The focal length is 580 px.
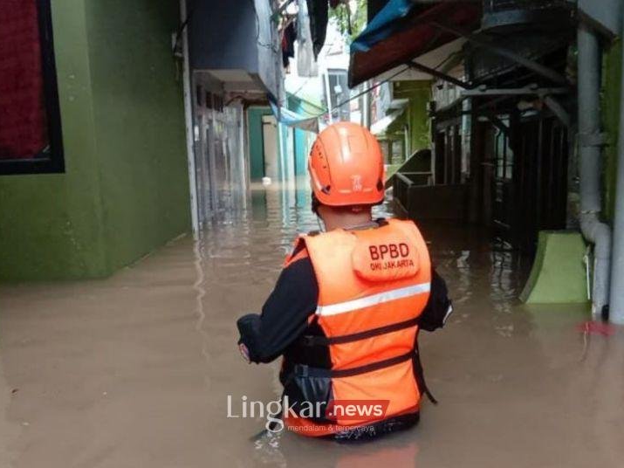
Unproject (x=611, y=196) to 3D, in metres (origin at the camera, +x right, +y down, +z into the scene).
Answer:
(2.28, -0.29, 4.41)

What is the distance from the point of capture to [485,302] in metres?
4.98

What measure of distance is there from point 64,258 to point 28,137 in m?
1.28

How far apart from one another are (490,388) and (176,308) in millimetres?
2768

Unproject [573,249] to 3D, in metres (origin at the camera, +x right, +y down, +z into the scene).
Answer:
(2.16, 0.13, 4.78)

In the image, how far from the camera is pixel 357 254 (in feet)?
7.06

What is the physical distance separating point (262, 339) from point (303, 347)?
0.19 m

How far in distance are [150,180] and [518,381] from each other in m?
5.54

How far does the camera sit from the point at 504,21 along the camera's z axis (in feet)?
14.8

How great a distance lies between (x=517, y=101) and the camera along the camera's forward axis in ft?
23.6

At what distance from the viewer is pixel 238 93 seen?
576 inches

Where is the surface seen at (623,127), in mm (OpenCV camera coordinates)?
(2161, -736, 4027)

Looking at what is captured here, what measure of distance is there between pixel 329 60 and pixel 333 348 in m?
32.7

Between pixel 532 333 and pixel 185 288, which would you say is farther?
pixel 185 288

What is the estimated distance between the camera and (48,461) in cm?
259

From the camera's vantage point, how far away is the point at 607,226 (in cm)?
439

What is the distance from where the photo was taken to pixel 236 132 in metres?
16.1

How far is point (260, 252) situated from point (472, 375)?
14.6ft

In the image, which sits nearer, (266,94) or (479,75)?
(479,75)

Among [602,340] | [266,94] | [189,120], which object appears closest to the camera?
[602,340]

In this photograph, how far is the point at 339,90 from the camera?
3385cm

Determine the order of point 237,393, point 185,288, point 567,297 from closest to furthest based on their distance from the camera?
1. point 237,393
2. point 567,297
3. point 185,288

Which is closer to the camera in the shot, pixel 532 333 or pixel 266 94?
pixel 532 333
